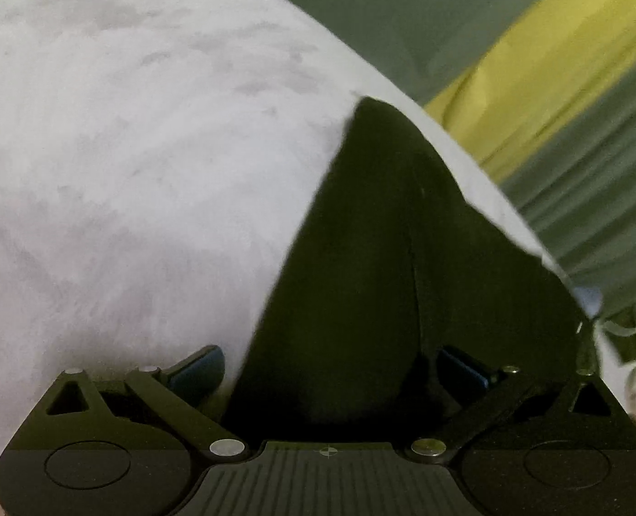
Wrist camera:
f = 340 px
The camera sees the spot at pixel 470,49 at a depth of 740 mm.
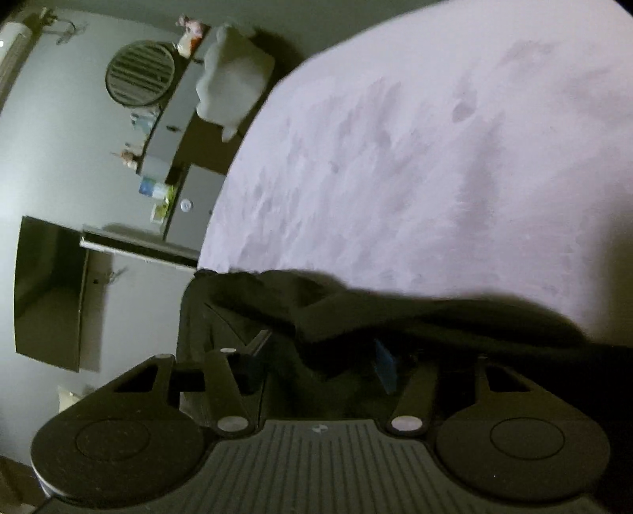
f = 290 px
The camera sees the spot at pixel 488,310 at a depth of 96 mm.
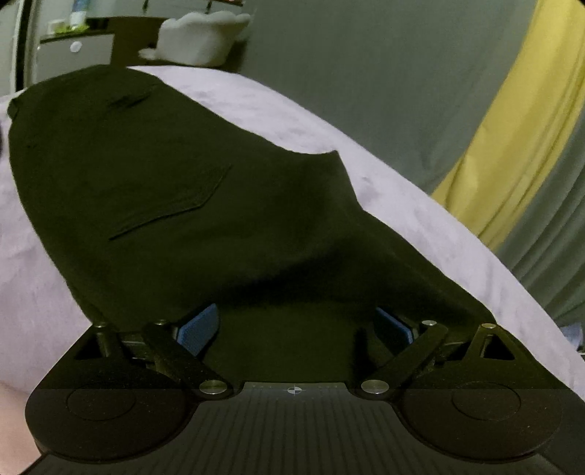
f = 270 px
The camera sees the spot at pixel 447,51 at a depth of 707 mm.
